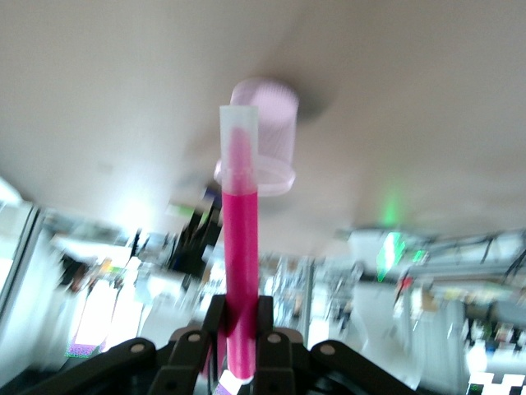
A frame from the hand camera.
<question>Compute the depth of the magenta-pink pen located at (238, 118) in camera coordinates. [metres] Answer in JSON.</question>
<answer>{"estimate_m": 0.126}</answer>
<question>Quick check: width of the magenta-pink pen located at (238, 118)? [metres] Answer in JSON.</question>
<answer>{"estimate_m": 0.014}</answer>
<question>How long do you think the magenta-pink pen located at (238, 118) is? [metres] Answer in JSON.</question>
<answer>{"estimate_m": 0.122}</answer>
